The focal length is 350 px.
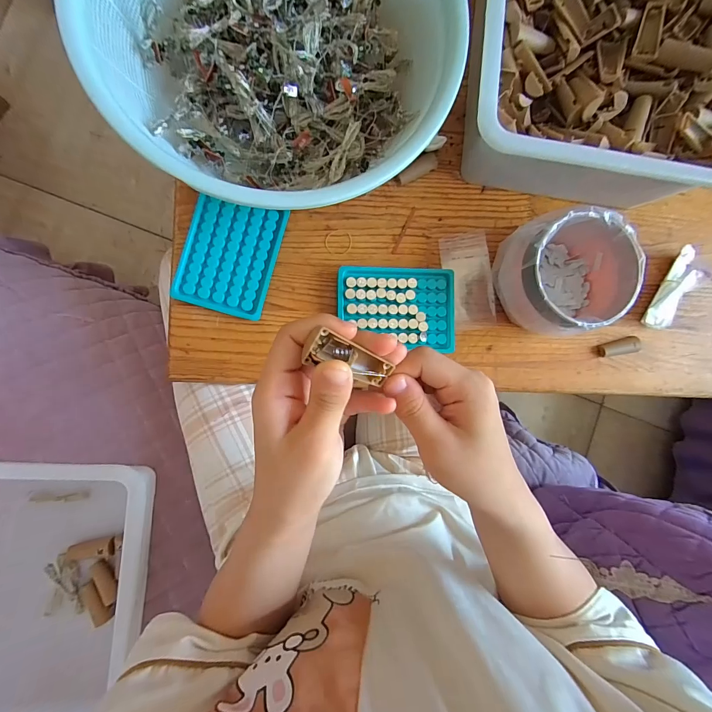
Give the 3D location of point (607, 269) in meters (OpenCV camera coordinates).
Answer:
(0.279, -0.096, 0.393)

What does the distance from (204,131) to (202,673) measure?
1.486ft

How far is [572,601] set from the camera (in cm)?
25.6

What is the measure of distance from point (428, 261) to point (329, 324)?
0.284 metres

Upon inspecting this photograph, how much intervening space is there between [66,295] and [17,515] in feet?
0.956

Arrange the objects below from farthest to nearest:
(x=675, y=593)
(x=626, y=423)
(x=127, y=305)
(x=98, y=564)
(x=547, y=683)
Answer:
(x=626, y=423) → (x=127, y=305) → (x=98, y=564) → (x=675, y=593) → (x=547, y=683)

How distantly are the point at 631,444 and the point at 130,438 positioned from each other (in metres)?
1.254

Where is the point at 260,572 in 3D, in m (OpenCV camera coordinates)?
(-0.063, 0.142, 0.232)

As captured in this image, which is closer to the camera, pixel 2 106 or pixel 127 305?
pixel 127 305

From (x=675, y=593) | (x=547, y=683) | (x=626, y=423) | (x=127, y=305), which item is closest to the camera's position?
(x=547, y=683)

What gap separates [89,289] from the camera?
0.487 meters

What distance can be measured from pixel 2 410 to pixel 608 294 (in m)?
0.729

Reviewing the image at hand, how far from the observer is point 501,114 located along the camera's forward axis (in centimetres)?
31.3

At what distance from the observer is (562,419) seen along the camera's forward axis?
1008 millimetres

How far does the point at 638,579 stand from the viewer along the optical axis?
33.9cm

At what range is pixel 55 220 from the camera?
2.814ft

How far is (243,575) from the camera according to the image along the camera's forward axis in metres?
0.240

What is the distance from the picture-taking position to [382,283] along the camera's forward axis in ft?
1.294

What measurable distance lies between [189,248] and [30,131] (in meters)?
0.839

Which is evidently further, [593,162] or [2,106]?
[2,106]

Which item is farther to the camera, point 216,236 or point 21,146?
point 21,146

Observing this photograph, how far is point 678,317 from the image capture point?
44.8 centimetres

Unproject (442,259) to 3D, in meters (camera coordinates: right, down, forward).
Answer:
(0.104, -0.116, 0.424)
